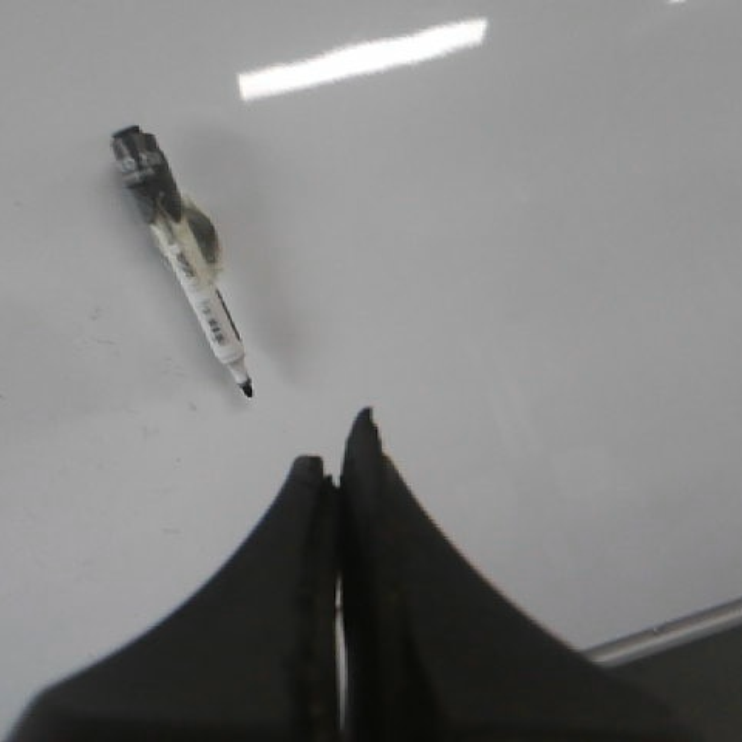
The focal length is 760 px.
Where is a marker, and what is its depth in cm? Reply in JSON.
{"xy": [184, 235], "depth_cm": 34.6}
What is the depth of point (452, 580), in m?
0.080
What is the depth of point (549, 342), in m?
0.419
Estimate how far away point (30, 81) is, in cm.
33.9
